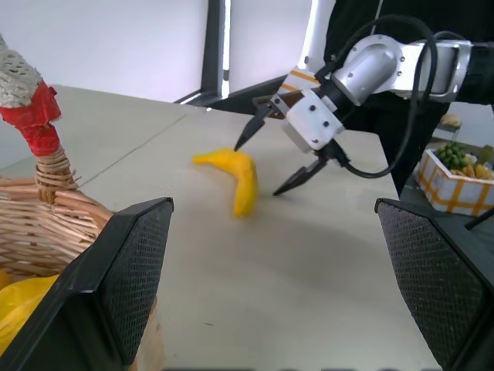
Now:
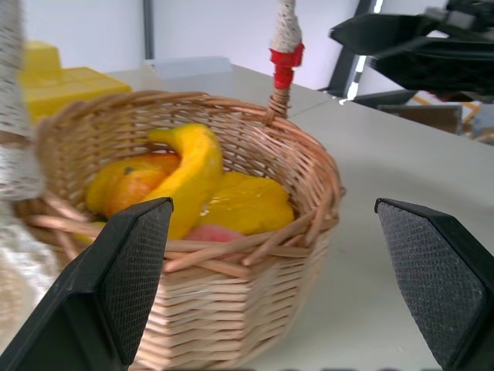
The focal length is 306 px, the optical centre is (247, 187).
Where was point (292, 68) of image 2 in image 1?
[51, 123]
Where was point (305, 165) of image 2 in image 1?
hidden
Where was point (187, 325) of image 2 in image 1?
out of view
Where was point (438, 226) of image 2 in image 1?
on the gripper
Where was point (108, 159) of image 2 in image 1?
out of view
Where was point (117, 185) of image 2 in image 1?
out of view
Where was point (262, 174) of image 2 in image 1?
hidden
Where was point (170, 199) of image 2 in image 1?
on the gripper
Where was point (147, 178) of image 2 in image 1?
out of view
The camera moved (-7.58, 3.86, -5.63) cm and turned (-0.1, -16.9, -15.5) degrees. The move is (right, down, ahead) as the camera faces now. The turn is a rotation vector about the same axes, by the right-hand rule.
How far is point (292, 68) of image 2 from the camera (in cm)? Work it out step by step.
Same point in image 1: (51, 123)
Lens distortion: small
With the camera's turn undone = (51, 123) rotated by (0.1, 16.9, 15.5) degrees = (180, 97)
Shift in x = 180 - 292 = -112 px
Pixels from centre = 180 - 247 = -67 px
Depth = (focal length * move right - pixels from centre * move ahead) / shift = (306 * (-7.58) - (-67) * (-5.63)) / (-112) = (-2319.48 - 377.21) / (-112) = -2696.69 / (-112) = 24.1 cm
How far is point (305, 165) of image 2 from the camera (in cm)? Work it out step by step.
Same point in image 1: hidden, so can't triangulate
Estimated depth ~ 24.4 cm
